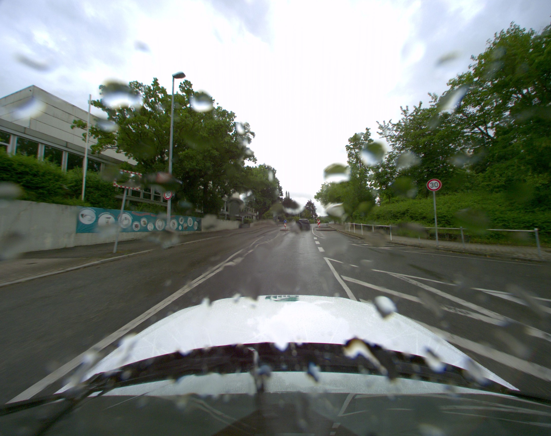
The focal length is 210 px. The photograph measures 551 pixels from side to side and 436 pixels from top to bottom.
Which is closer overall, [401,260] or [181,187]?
[401,260]

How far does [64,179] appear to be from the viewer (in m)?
10.6

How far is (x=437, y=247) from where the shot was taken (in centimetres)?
978

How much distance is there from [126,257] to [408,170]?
2137 centimetres

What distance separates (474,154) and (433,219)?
7336 mm

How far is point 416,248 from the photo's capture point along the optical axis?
404 inches

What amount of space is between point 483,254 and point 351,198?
20.4 metres

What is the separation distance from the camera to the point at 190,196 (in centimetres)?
2329

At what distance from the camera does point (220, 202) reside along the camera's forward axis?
26.4 metres

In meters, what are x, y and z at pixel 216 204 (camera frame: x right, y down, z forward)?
(-7.97, -1.51, 26.29)

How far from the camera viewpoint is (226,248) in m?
11.2

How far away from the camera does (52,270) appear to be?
6.00m

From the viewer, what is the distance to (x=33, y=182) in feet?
31.1

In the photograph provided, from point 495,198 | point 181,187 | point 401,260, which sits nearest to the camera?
point 401,260

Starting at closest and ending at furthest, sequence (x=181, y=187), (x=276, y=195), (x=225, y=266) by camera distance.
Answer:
(x=225, y=266) → (x=181, y=187) → (x=276, y=195)

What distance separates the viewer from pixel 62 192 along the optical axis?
34.6 feet

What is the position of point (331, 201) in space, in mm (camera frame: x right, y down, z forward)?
(14135, -4190, 56104)

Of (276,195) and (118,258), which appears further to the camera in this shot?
(276,195)

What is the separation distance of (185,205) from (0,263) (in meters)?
19.8

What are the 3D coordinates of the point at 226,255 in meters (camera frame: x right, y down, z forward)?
(-2.25, 1.63, 8.80)

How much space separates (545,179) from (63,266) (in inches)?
777

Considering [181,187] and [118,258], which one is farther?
[181,187]

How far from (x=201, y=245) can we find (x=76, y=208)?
264 inches
